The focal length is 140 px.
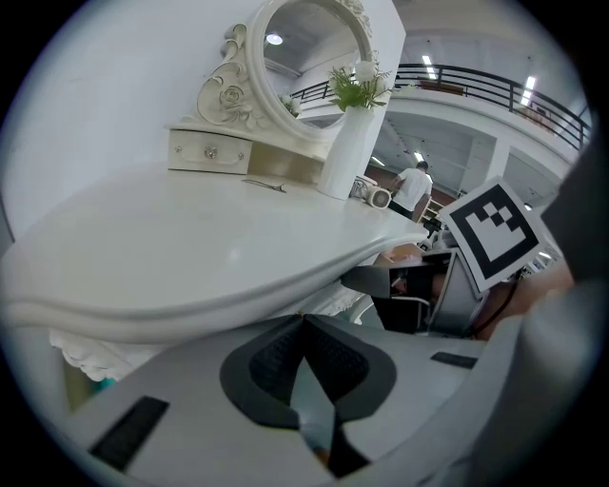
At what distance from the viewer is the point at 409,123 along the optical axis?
2.11m

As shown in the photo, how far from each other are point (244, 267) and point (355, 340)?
7.4 centimetres

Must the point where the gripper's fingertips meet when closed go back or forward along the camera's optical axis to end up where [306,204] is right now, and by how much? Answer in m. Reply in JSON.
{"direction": "forward", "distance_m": 0.110}

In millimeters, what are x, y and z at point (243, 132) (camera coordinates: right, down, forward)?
(-120, -218, 239)

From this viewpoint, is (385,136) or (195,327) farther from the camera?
(385,136)

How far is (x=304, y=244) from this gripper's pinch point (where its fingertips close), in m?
0.05

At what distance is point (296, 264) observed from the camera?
86 millimetres

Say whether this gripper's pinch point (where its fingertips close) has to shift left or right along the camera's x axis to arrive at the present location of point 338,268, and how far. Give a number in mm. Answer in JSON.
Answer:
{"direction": "right", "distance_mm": 20}

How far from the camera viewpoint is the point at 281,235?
0.371ft

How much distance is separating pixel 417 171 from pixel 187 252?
2.61 metres

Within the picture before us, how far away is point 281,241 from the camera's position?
0.11 metres

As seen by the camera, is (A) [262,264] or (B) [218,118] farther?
(B) [218,118]

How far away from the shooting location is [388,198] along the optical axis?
0.42 m

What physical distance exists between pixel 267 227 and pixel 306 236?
3.4 centimetres

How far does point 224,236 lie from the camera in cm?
9.1

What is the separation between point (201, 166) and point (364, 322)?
115.3cm

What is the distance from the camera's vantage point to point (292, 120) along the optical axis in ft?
1.19

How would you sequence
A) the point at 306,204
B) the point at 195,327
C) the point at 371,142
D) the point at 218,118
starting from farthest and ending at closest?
the point at 371,142
the point at 218,118
the point at 306,204
the point at 195,327

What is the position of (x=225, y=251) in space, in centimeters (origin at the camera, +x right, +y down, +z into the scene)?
(-4.5, 0.7, 7.8)

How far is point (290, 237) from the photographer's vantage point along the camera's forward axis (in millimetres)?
115

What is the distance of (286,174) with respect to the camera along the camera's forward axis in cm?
45.7

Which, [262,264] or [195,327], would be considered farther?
[262,264]

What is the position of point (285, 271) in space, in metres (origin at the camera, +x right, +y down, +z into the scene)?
(-0.009, 0.018, 0.079)

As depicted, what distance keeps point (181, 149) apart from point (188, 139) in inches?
0.96

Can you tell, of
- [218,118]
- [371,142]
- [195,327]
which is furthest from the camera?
[371,142]

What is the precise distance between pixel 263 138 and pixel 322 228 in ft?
0.87

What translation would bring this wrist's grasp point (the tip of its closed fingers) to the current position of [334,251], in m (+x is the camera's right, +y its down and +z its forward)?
(0.018, -0.044, 0.004)
